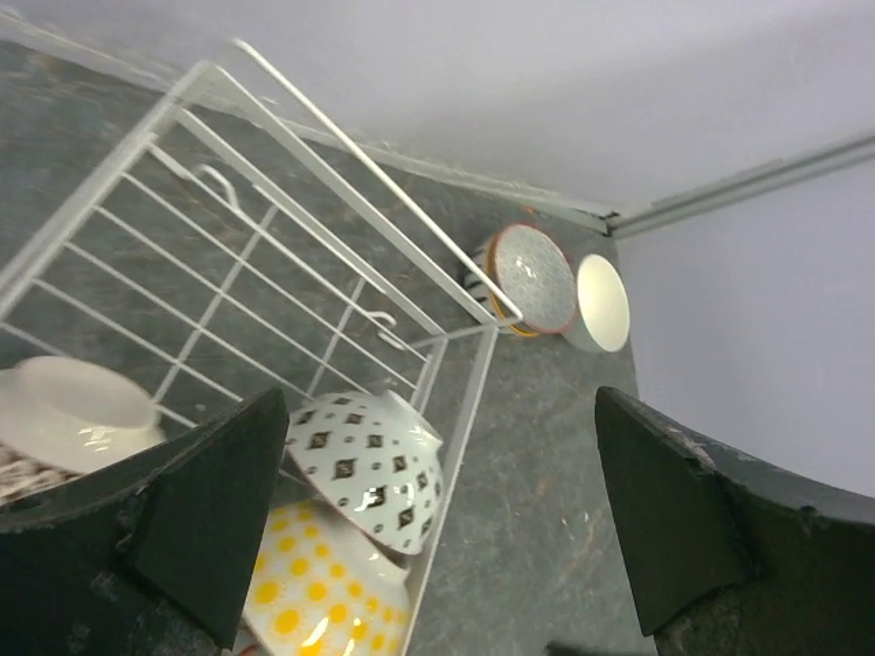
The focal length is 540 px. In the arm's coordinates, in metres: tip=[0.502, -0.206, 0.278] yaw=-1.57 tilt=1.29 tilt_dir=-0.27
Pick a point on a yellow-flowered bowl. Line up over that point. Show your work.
Yellow-flowered bowl: at (326, 595)
Spot straight below the gripper: (149, 451)
Error right in the picture: about 0.049 m
Error up in the picture: about -0.071 m
Picture right, in the arm's axes = (cos(yaw), sin(yaw)) = (cos(-1.57), sin(-1.57)) = (0.001, -1.000)
Picture up, in the arm's axes = (-sin(yaw), cos(yaw)) = (1.000, 0.001)
Move = error right * picture right + error up * picture up = 0.049 * (0.001, -1.000) + (-0.071) * (1.000, 0.001) = (-0.071, -0.049) m
New position = tip + move = (0.502, -0.206) + (-0.071, -0.049) = (0.431, -0.255) m
Length of the move = sqrt((-0.071)^2 + (-0.049)^2) = 0.086 m
Lined up already (within 0.02 m)? 0.086 >= 0.02, so no
